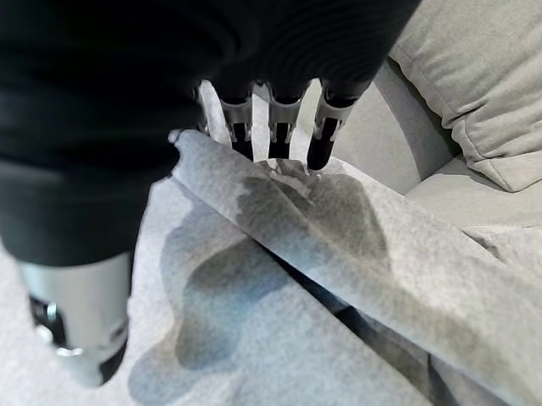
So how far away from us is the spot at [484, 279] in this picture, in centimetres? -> 11.0
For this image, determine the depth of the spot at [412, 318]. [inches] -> 4.0
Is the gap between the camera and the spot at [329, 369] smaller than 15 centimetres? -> yes
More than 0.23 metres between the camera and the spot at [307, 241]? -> no
